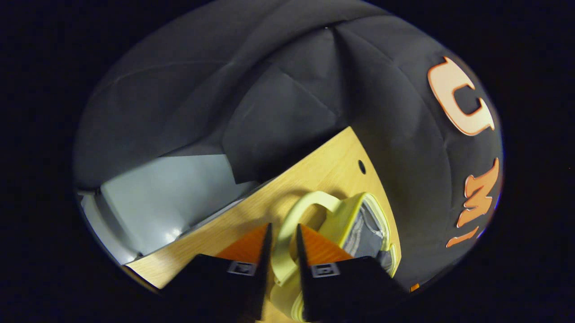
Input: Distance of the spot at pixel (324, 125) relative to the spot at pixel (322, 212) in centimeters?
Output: around 51.8 centimeters
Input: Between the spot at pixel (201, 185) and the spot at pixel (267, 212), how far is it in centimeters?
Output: around 80.8 centimeters
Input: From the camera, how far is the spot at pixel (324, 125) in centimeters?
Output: around 63.5 centimeters
